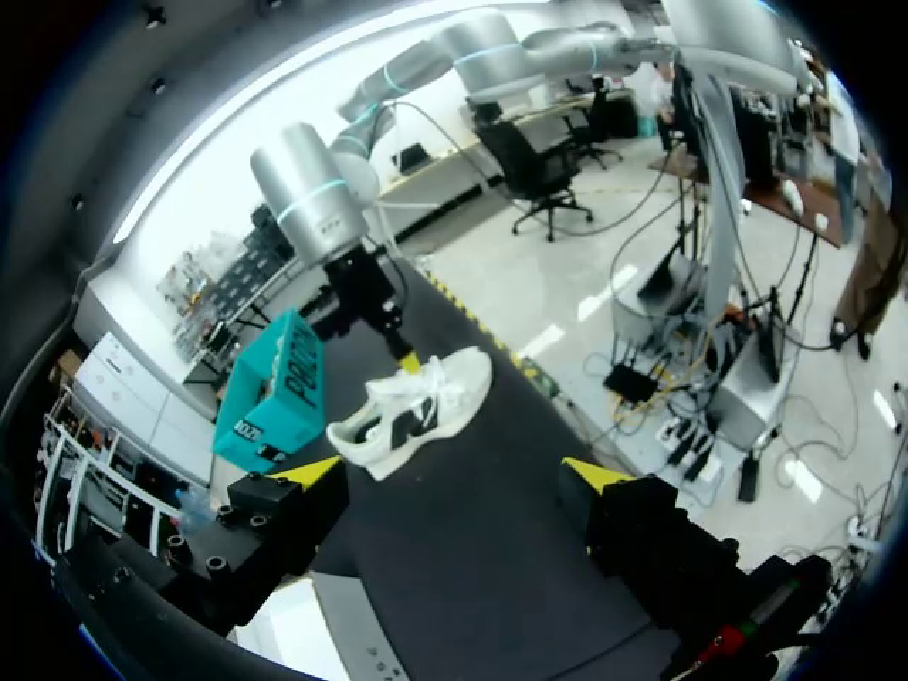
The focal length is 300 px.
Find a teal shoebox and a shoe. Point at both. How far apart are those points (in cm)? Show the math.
Teal shoebox: at (273, 407), depth ≈ 52.9 cm
Shoe: at (412, 410), depth ≈ 44.3 cm
Offset in the image plane ≈ 31.1 cm
Depth offset = 52.9 - 44.3 = 8.6 cm
Total distance = √(offset in the image plane² + depth offset²) = √(31.1² + 8.6²) = 32.3 cm
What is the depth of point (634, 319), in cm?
95.9
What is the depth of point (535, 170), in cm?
174.9
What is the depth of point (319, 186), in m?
0.278
